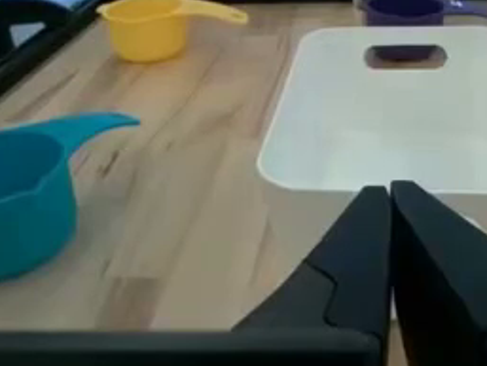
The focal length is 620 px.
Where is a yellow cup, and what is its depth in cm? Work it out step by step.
Pixel: (146, 18)
Opposite edges: (110, 39), (220, 6)
Span in the image = sqrt((220 - 110)**2 + (39 - 6)**2) = 115 px
True span ~ 12.1 cm
Distance from the camera = focal length * true span / span in the image = 620 * 12.1 / 115 = 65.2 cm
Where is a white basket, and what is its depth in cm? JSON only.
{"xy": [374, 126], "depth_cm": 47.1}
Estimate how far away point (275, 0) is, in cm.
80.7
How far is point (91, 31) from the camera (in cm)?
74.2
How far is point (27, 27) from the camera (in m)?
0.726
